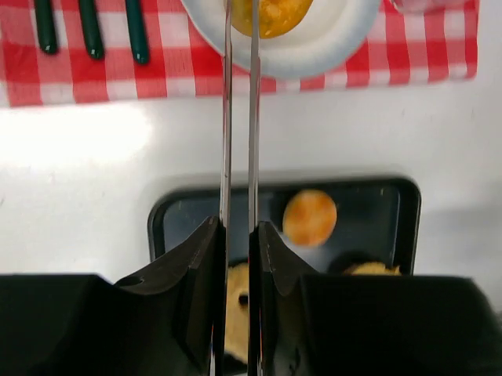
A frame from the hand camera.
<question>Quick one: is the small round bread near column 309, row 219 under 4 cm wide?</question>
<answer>no</answer>
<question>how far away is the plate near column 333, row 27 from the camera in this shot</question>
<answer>30.7 cm</answer>
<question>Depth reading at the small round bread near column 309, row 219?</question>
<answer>34.3 cm</answer>
